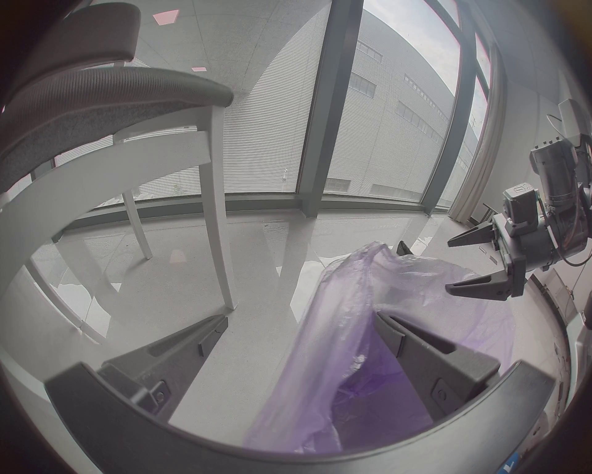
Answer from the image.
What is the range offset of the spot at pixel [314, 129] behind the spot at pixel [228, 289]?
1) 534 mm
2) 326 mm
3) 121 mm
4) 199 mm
2)
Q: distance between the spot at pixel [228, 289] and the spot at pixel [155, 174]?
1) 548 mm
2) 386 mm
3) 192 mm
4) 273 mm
4)
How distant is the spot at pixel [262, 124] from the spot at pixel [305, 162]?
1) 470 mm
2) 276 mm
2)
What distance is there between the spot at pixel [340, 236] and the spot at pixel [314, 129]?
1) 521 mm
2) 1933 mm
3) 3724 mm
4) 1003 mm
1)
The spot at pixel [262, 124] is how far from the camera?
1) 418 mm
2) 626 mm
2)
